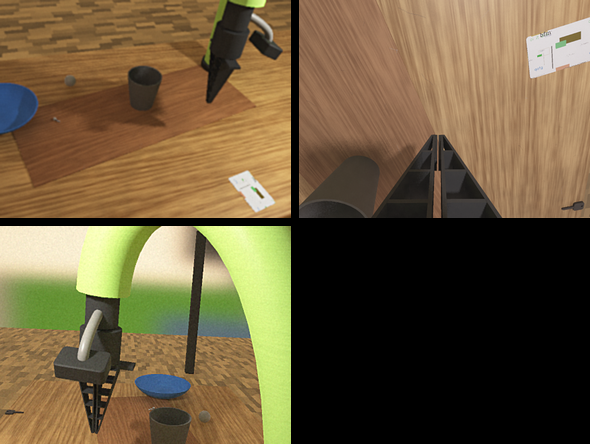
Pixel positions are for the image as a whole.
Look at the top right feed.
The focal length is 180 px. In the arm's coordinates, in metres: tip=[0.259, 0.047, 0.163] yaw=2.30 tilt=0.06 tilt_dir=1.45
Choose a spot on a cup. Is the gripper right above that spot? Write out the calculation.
Cup: pixel (346, 190)
Where the gripper would land: (435, 98)
Offset right in the picture ≈ -0.099 m
Offset up in the picture ≈ -0.083 m
Picture right, in the arm's axes = (cos(yaw), sin(yaw)) = (cos(2.30), sin(2.30)) = (-0.666, 0.746)
Picture up, in the arm's axes = (-sin(yaw), cos(yaw)) = (-0.746, -0.666)
Move = offset right × picture right + offset up × picture up = -0.099 × (-0.666, 0.746) + (-0.083) × (-0.746, -0.666) = (0.128, -0.019) m
New position = tip + move = (0.259, 0.047) + (0.128, -0.019) = (0.387, 0.028) m
Length of the move = √(0.128² + (-0.019)²) = 0.129 m
Lined up (within 0.02 m)? 0.129 ≥ 0.02, so no
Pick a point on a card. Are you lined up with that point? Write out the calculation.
Card: pixel (558, 48)
Where the gripper would land: (435, 98)
Offset right in the picture ≈ 0.157 m
Offset up in the picture ≈ 0.068 m
Picture right, in the arm's axes = (cos(yaw), sin(yaw)) = (cos(2.30), sin(2.30)) = (-0.666, 0.746)
Picture up, in the arm's axes = (-sin(yaw), cos(yaw)) = (-0.746, -0.666)
Move = offset right × picture right + offset up × picture up = 0.157 × (-0.666, 0.746) + 0.068 × (-0.746, -0.666) = (-0.155, 0.072) m
New position = tip + move = (0.259, 0.047) + (-0.155, 0.072) = (0.104, 0.119) m
Length of the move = √((-0.155)² + 0.072²) = 0.171 m
Lined up (within 0.02 m)? 0.171 ≥ 0.02, so no
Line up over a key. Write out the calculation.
Key: pixel (575, 206)
Where the gripper would land: (435, 98)
Offset right in the picture ≈ 0.272 m
Offset up in the picture ≈ -0.220 m
Picture right, in the arm's axes = (cos(yaw), sin(yaw)) = (cos(2.30), sin(2.30)) = (-0.666, 0.746)
Picture up, in the arm's axes = (-sin(yaw), cos(yaw)) = (-0.746, -0.666)
Move = offset right × picture right + offset up × picture up = 0.272 × (-0.666, 0.746) + (-0.220) × (-0.746, -0.666) = (-0.017, 0.349) m
New position = tip + move = (0.259, 0.047) + (-0.017, 0.349) = (0.242, 0.396) m
Length of the move = √((-0.017)² + 0.349²) = 0.349 m
Lined up to begin with (within 0.02 m)? 0.349 ≥ 0.02, so no
